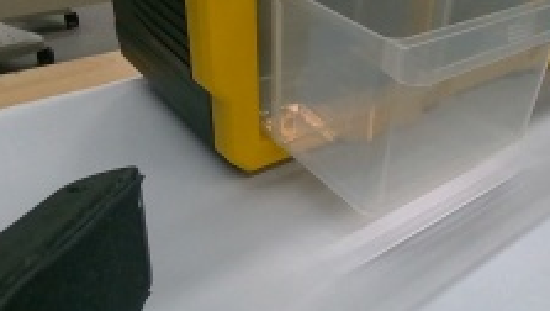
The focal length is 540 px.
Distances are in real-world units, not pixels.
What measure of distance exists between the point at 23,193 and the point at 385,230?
0.178m

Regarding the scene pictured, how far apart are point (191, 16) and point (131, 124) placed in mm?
120

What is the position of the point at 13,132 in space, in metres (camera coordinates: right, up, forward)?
(-0.147, 0.013, 0.325)

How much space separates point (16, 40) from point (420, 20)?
65.60 inches

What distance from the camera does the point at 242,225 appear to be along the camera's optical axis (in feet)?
0.838

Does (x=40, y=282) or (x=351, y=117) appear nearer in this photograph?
(x=40, y=282)

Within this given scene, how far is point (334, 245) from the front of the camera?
24.3 cm

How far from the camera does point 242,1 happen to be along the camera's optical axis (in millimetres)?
224

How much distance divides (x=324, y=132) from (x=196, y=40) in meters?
0.067

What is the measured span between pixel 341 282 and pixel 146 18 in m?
0.177

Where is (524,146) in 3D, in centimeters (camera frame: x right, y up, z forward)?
(15.1, 0.5, 30.8)

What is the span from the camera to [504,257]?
23.3 centimetres

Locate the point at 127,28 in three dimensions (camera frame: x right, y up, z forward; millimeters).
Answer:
(-87, 76, 335)

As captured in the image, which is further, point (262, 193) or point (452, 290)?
point (262, 193)

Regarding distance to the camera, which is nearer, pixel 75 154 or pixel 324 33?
pixel 324 33

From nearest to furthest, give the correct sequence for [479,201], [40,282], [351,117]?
[40,282] < [351,117] < [479,201]

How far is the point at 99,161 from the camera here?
30.0 centimetres

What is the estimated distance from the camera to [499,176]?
28.3 centimetres

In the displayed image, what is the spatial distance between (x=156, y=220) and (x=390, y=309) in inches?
4.59

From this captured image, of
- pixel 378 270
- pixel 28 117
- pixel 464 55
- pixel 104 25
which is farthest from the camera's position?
pixel 104 25

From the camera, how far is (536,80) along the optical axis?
0.799 ft

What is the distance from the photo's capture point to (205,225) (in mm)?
256

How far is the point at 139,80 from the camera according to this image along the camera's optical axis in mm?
379
